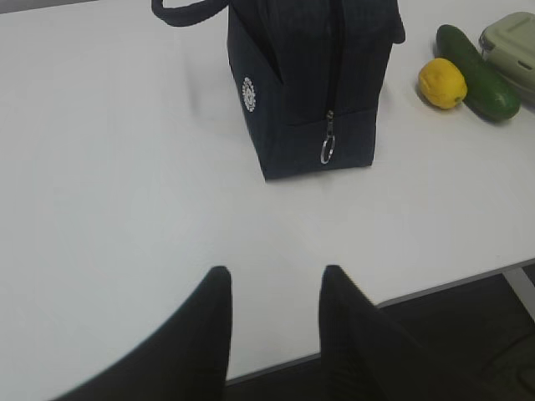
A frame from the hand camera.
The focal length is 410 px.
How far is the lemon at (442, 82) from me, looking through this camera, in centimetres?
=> It's about 47.2 centimetres away.
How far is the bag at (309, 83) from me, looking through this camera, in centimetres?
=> It's about 32.7 centimetres away.
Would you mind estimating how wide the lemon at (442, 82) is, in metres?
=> 0.061 metres wide.
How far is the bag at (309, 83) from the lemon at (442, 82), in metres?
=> roughly 0.223 metres
